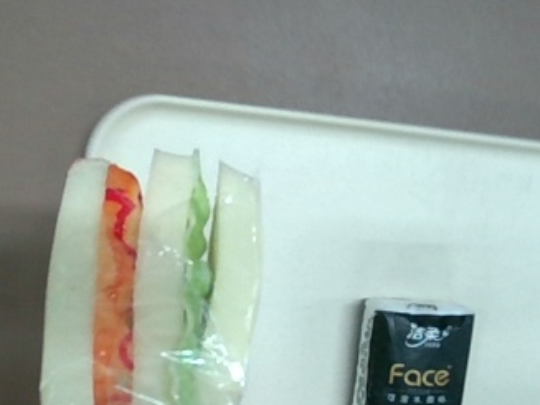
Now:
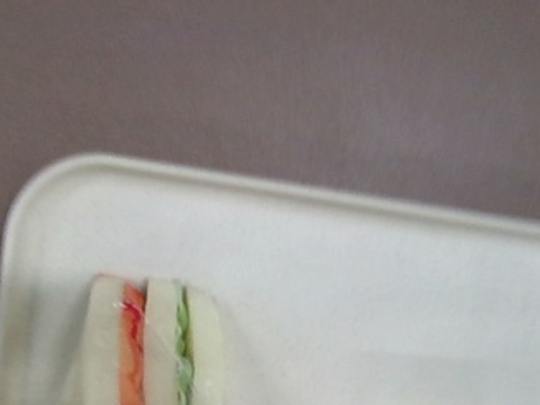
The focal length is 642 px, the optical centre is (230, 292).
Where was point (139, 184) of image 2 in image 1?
[185, 117]
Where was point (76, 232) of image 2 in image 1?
[138, 157]
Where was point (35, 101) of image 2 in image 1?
[100, 54]
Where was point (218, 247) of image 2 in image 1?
[247, 164]
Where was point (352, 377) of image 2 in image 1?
[353, 261]
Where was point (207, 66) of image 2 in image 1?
[233, 21]
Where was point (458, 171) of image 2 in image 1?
[429, 96]
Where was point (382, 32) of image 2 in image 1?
out of view
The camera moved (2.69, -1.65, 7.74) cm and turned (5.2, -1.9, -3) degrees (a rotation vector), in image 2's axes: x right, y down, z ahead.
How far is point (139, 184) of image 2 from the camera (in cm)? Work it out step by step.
Same point in image 1: (185, 117)
Lens distortion: small
Corrected for the turn = (185, 117) rotated by (-5.2, 1.9, 3) degrees = (215, 177)
Parallax in x = 215 - 139 = 76 px
Pixels from centre = 215 - 230 = -15 px
Depth = (focal length * move right - pixels from centre * move ahead) / parallax = (642 * 2.69 - (-15) * 7.74) / 76 = (1726.98 - (-116.1)) / 76 = 1843.08 / 76 = 24.3 cm
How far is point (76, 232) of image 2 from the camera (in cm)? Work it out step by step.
Same point in image 1: (138, 157)
Lens distortion: small
Corrected for the turn = (138, 157) rotated by (-5.2, 1.9, 3) degrees = (166, 213)
Parallax in x = 166 - 76 = 90 px
Pixels from centre = 166 - 230 = -64 px
Depth = (focal length * move right - pixels from centre * move ahead) / parallax = (642 * 2.69 - (-64) * 7.74) / 90 = (1726.98 - (-495.36)) / 90 = 2222.34 / 90 = 24.7 cm
